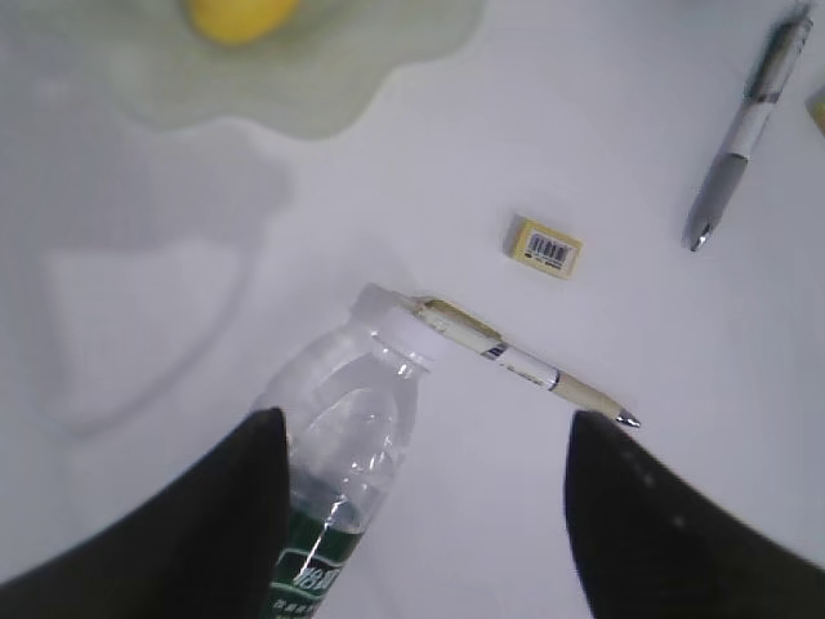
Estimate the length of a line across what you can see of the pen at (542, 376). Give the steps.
True size ≈ 13.6 cm
Edges: (413, 300), (626, 425)
Apparent size = √((626 − 413)² + (425 − 300)²) = 247 px
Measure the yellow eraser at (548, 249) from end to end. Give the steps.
True size ≈ 3.4 cm
Edges: (516, 237), (576, 261)
Apparent size = √((576 − 516)² + (261 − 237)²) = 65 px
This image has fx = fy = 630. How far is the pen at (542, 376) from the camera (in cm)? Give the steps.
Distance from the camera = focal length × true size ÷ apparent size = 630 × 13.6 ÷ 247 = 34.7 cm
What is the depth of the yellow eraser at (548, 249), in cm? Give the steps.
Distance from the camera = focal length × true size ÷ apparent size = 630 × 3.4 ÷ 65 = 33.0 cm
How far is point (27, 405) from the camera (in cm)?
31.8
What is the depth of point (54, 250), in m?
0.314
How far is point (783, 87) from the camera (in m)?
0.339
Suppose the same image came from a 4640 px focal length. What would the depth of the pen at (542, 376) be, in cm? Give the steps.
Distance from the camera = focal length × true size ÷ apparent size = 4640 × 13.6 ÷ 247 = 255.5 cm
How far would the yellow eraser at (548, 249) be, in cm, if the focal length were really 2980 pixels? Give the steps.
Distance from the camera = focal length × true size ÷ apparent size = 2980 × 3.4 ÷ 65 = 155.9 cm
